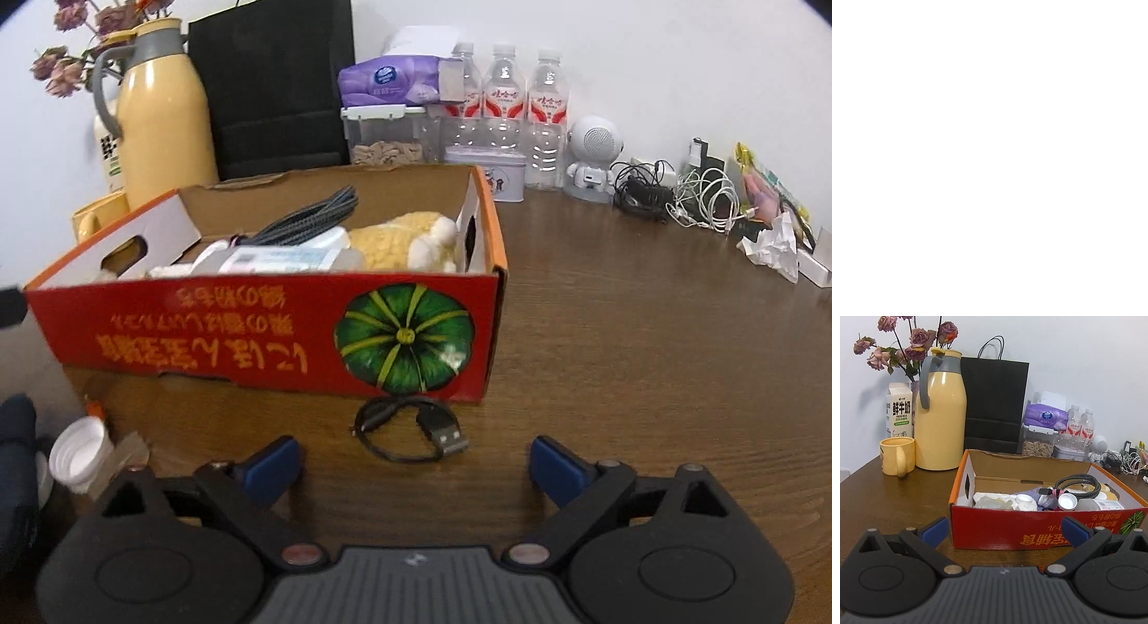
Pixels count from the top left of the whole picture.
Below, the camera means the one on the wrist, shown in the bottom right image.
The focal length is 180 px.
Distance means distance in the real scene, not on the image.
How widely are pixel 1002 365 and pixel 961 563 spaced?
1.736ft

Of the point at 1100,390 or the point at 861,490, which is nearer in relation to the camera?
the point at 861,490

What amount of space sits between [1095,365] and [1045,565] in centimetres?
76.4

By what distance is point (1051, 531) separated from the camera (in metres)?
0.21

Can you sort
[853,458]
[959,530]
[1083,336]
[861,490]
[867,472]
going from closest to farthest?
[959,530], [861,490], [867,472], [1083,336], [853,458]

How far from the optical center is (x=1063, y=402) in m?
0.56

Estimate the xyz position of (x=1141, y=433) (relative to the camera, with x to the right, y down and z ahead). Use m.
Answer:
(0.760, -0.201, 0.665)

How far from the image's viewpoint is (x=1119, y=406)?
623 millimetres

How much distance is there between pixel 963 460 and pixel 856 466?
739mm

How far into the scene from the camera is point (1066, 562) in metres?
0.06

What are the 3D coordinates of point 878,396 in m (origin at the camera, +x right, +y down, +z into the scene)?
(-0.496, -0.315, 0.587)

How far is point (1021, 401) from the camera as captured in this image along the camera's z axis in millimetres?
519

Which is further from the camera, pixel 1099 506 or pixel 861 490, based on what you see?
pixel 861 490

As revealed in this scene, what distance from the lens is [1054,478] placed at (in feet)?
1.42

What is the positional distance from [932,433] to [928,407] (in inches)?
2.56

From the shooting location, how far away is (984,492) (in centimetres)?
33.5

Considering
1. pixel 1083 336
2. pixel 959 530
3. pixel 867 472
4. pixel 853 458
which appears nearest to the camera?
pixel 959 530

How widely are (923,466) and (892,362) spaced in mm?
349

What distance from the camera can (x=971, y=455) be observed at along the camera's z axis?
0.40 m

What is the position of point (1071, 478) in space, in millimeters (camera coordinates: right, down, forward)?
(154, 15, 331)

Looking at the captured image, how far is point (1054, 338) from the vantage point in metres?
0.52

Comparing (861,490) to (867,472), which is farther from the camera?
(867,472)

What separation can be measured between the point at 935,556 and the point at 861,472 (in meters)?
0.46
